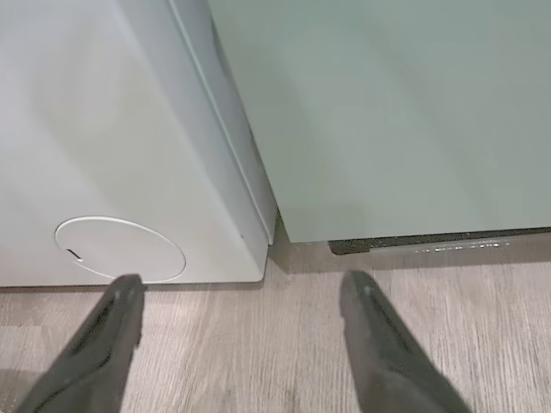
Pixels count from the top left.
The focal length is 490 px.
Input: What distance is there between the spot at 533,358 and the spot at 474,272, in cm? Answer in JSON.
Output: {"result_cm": 7.9}
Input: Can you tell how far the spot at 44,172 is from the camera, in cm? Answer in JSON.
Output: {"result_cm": 31.5}
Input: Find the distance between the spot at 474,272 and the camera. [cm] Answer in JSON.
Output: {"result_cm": 42.2}
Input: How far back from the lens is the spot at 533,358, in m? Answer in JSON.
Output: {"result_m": 0.373}
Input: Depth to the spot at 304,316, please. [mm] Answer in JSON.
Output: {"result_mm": 428}
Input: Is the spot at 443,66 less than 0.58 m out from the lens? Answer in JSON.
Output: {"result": true}
